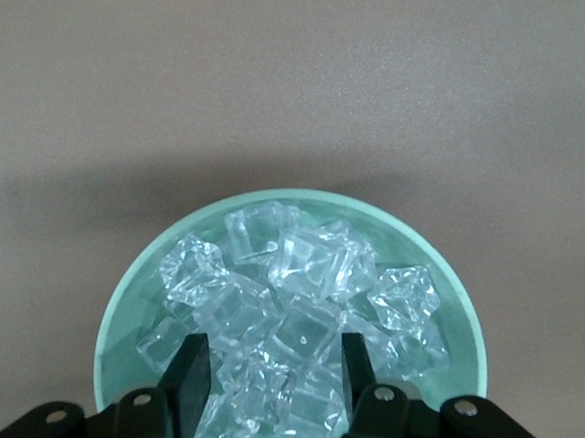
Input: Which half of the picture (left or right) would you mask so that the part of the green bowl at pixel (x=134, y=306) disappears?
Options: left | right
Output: left
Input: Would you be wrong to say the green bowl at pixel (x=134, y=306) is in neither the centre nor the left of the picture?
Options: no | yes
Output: yes
